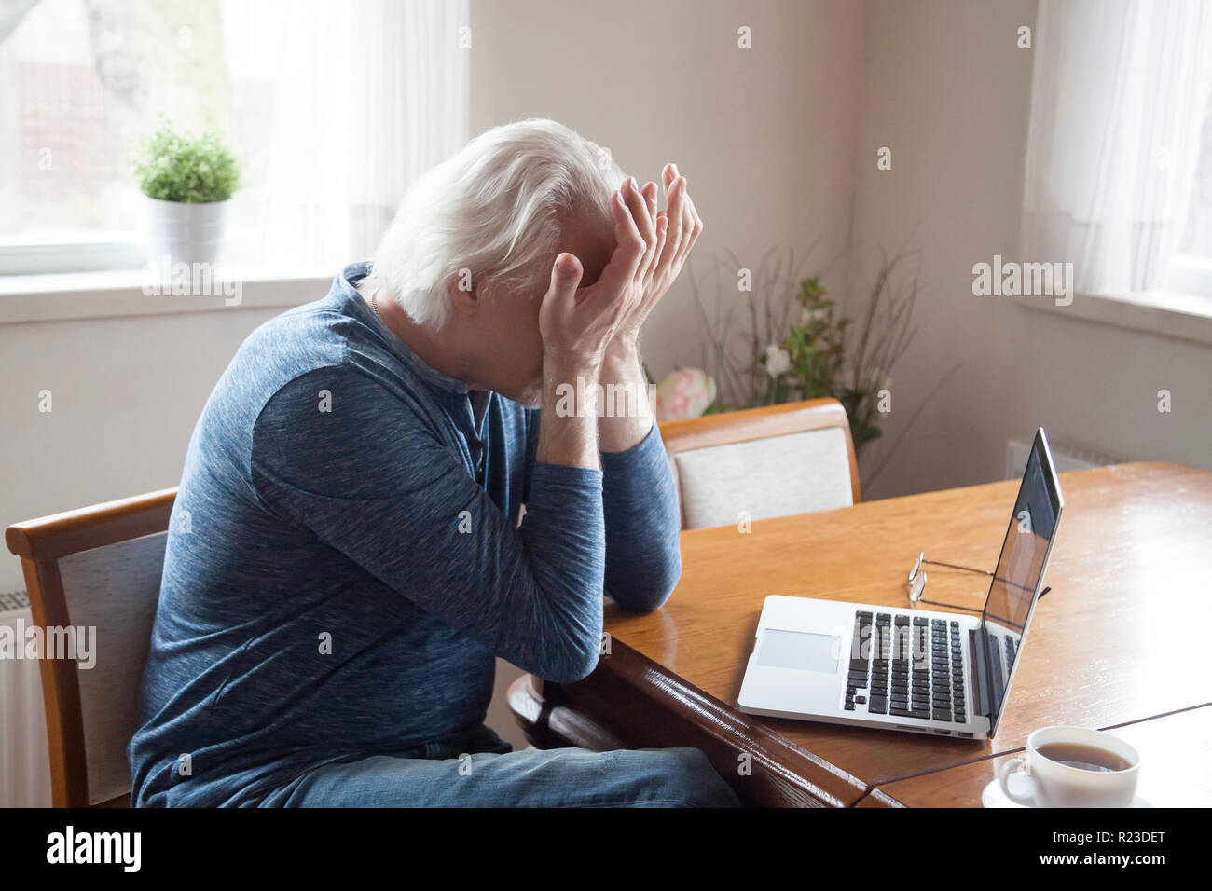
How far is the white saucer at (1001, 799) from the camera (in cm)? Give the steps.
Edge pixels: (981, 800), (1146, 800)
Actual size ≈ 13.8 cm
Size in pixels = 1146 − 981 = 165 px
Focal length ≈ 1170 px
Depth = focal length × actual size / size in pixels = 1170 × 13.8 / 165 = 97.9 cm
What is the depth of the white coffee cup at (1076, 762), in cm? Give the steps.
Edge pixels: (995, 770), (1140, 770)
Actual size ≈ 11.5 cm
Size in pixels = 1140 − 995 = 145 px
Depth = focal length × actual size / size in pixels = 1170 × 11.5 / 145 = 92.8 cm
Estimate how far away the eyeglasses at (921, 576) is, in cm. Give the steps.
Edge pixels: (906, 587), (982, 609)
Actual size ≈ 9.9 cm
Size in pixels = √((982 − 906)² + (609 − 587)²) = 79 px
Depth = focal length × actual size / size in pixels = 1170 × 9.9 / 79 = 146.6 cm
